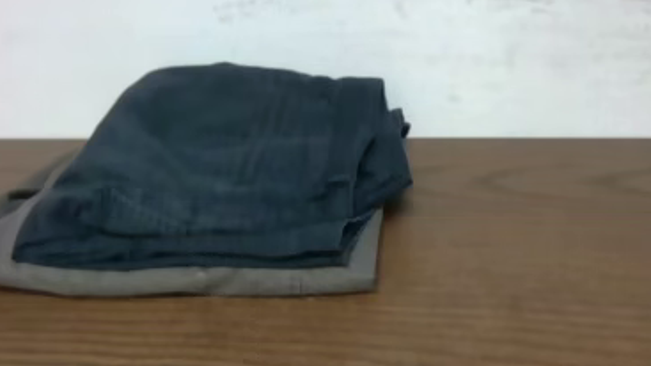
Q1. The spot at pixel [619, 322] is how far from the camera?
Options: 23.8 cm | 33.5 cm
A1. 33.5 cm

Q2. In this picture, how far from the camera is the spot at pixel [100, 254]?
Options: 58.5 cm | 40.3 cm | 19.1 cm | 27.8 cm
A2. 40.3 cm

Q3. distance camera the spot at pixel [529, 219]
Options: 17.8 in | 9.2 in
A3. 17.8 in

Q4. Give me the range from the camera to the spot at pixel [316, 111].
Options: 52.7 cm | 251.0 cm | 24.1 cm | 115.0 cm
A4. 52.7 cm

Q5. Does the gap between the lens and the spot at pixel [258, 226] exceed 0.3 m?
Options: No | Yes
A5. Yes

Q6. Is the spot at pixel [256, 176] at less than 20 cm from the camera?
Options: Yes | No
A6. No

